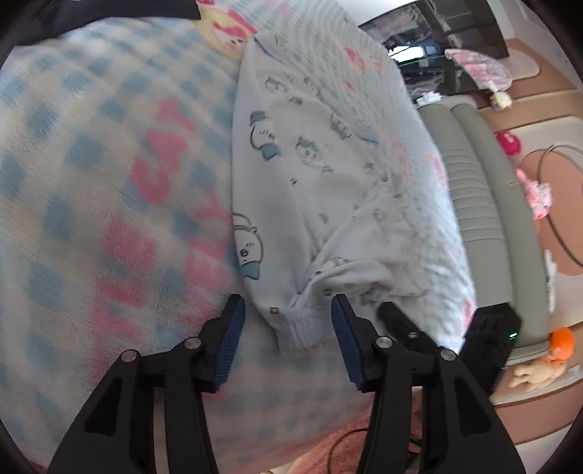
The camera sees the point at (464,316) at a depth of 0.46 m.
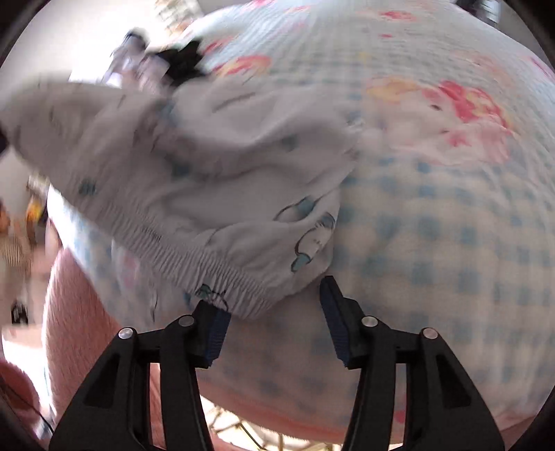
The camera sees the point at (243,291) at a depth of 0.09 m.
